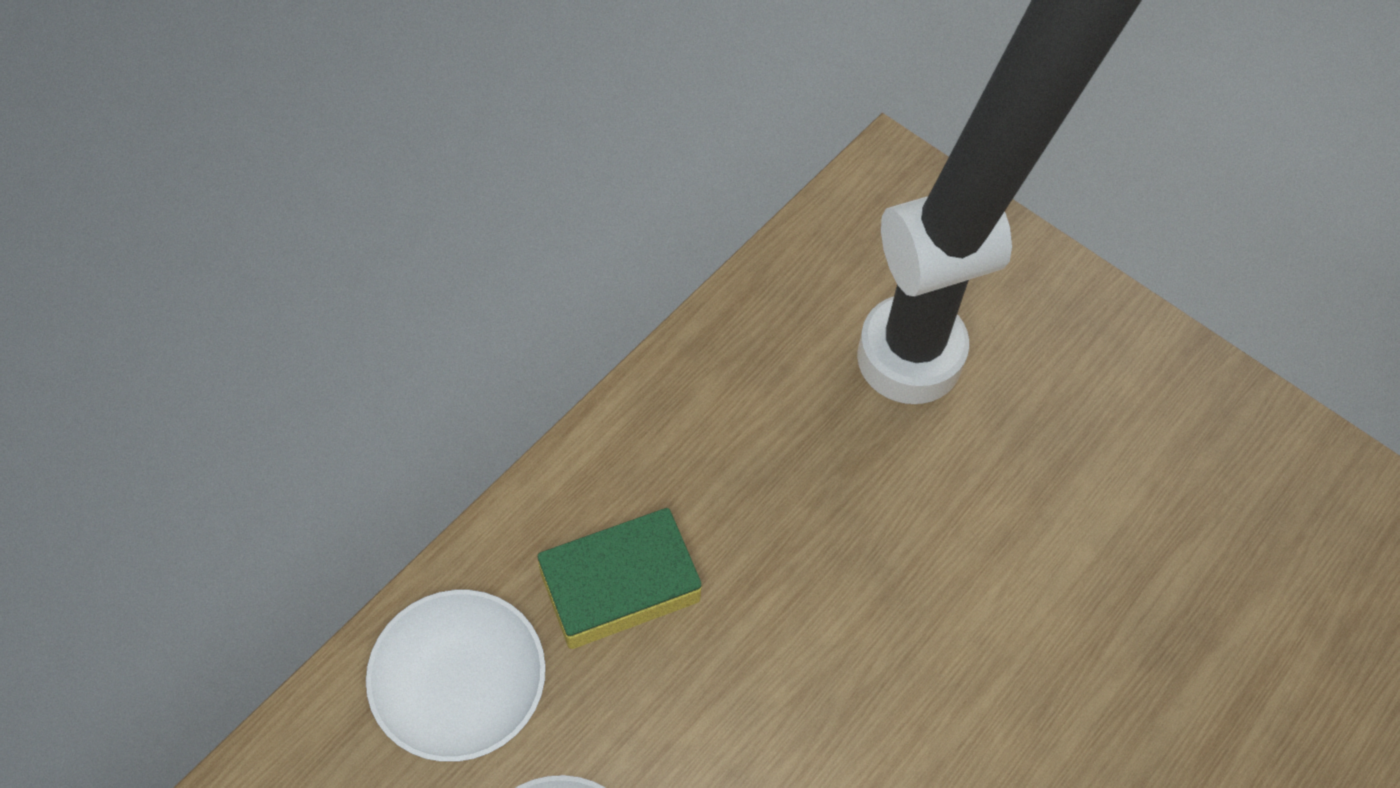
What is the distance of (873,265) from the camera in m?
1.16

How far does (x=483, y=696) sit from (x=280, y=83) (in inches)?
54.44

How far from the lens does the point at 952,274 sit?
960mm

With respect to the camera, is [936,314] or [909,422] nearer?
[936,314]

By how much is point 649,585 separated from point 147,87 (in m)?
1.46

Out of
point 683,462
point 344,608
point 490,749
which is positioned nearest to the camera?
point 490,749

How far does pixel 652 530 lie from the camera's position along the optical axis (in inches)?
39.73

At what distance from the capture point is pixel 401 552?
177.1 cm

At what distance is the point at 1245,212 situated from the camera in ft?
6.73

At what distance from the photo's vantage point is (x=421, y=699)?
0.98 metres

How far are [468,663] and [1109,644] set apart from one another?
1.423ft

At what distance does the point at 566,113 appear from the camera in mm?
2103

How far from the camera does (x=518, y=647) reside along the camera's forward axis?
3.234 feet

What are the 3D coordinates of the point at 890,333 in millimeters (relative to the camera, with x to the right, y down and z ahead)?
(137, -44, 1069)

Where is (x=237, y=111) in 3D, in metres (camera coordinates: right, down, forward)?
(-0.651, -0.397, 2.089)

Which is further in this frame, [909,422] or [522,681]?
[909,422]

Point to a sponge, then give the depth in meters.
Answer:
(619, 577), 0.992 meters

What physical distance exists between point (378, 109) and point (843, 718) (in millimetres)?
1388
